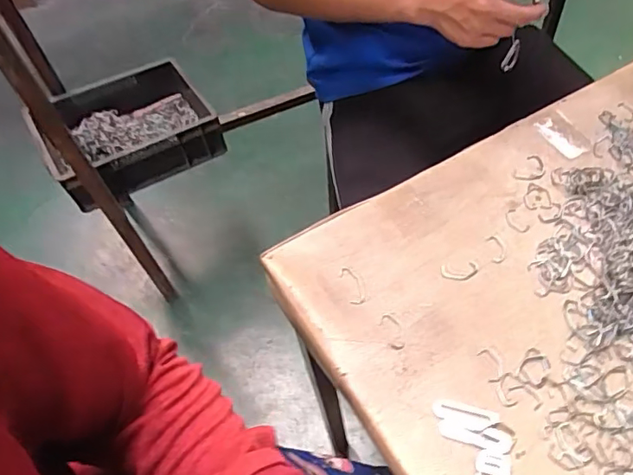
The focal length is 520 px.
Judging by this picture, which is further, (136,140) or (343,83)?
(136,140)

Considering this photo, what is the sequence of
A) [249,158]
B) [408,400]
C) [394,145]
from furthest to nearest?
[249,158] > [394,145] > [408,400]

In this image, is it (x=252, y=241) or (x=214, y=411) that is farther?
(x=252, y=241)

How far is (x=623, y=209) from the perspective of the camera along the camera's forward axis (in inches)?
21.22

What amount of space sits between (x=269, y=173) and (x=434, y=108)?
1076mm

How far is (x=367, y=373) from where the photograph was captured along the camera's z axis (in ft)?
1.528

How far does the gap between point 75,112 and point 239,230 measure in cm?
52.1

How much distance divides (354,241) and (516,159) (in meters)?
0.227

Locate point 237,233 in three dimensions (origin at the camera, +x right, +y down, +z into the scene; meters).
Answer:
(-0.231, -0.011, 1.666)

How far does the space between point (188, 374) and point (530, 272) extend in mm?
339

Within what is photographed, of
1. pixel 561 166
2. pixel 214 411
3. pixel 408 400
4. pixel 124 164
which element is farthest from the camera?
pixel 124 164

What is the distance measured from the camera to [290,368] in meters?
1.332

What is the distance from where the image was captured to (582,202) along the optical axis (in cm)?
55.3

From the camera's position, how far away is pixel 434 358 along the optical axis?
0.466 meters

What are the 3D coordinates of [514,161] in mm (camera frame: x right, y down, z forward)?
(236, -91, 600)

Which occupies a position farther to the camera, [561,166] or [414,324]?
[561,166]

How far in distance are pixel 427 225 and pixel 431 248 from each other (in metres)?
0.032

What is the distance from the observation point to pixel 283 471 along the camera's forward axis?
30.8 cm

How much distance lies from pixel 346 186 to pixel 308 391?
70.3cm

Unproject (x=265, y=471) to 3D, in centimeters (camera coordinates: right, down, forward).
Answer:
(-2.8, 13.5, 30.6)

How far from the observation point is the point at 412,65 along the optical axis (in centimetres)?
75.5

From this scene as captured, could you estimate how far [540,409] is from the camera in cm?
42.6

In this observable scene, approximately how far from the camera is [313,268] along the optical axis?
1.775 ft
